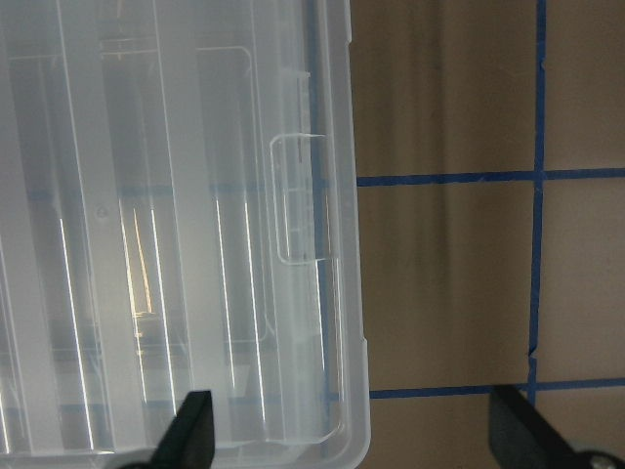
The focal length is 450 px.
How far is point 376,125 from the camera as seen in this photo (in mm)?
473

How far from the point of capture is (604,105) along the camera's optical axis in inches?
18.74

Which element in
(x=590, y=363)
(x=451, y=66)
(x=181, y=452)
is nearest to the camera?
(x=181, y=452)

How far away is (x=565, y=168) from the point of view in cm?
48.4

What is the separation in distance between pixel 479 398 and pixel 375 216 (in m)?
0.243

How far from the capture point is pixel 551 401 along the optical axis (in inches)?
20.45

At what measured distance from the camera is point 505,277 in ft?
1.636

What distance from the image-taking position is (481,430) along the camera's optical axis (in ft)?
1.716

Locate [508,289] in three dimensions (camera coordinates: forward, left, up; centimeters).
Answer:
(50.1, -21.1, -6.5)

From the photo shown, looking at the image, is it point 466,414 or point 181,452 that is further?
point 466,414

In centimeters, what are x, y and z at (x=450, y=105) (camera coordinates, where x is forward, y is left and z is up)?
(47.3, -13.8, 13.2)

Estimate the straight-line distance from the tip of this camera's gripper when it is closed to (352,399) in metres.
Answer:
0.165

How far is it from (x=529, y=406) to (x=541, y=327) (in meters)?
0.429

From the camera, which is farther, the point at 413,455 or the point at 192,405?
the point at 413,455

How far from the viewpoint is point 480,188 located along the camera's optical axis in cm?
48.5

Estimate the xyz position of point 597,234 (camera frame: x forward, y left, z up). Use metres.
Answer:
(0.495, -0.306, -0.004)

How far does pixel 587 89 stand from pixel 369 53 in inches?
9.20

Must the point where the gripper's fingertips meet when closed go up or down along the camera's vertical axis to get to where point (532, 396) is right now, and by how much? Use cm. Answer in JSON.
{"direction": "down", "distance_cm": 13.0}

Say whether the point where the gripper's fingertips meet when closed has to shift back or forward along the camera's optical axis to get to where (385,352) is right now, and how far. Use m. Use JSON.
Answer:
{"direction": "forward", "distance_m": 0.347}

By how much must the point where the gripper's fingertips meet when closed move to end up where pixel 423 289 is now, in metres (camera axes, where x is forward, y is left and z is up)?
(0.339, -0.105, -0.004)

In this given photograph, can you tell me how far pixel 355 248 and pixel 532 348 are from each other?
12.73 inches

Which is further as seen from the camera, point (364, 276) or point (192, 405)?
point (364, 276)

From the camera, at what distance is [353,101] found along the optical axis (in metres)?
0.469

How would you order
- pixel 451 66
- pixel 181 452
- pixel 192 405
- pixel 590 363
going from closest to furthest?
pixel 181 452
pixel 192 405
pixel 451 66
pixel 590 363

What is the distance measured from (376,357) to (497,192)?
224mm

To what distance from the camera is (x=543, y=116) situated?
47.6 centimetres

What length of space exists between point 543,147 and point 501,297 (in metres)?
0.169
